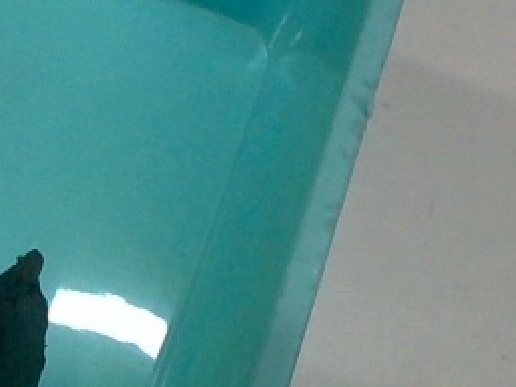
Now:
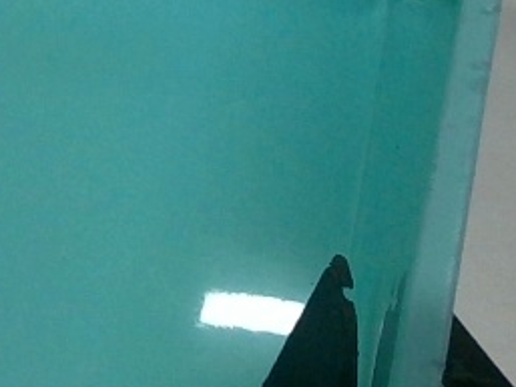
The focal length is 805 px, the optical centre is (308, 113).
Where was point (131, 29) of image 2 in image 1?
[90, 98]
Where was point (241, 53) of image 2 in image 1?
[197, 135]
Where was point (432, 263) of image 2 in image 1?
moved
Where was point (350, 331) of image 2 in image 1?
on the gripper
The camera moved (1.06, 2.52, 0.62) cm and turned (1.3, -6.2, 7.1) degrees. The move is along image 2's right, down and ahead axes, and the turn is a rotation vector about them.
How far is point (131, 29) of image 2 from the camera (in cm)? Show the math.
Same point in image 1: (90, 98)
Lens distortion: small
Corrected for the turn = (90, 98) rotated by (-1.3, 6.2, -7.1) degrees = (182, 138)
Disparity in y = 138 - 29 = 109 px
Pixels from centre = 138 - 113 = 25 px
Depth = (focal length * move down - pixels from centre * move ahead) / disparity = (805 * 2.52 - 25 * 0.62) / 109 = (2028.6 - 15.5) / 109 = 2013.1 / 109 = 18.5 cm
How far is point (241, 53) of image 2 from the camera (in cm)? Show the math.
Same point in image 1: (197, 135)
Lens distortion: small
Corrected for the turn = (197, 135) rotated by (-1.3, 6.2, -7.1) degrees = (289, 161)
Disparity in y = 161 - 53 = 108 px
Pixels from centre = 161 - 113 = 48 px
Depth = (focal length * move down - pixels from centre * move ahead) / disparity = (805 * 2.52 - 48 * 0.62) / 108 = (2028.6 - 29.76) / 108 = 1998.84 / 108 = 18.5 cm
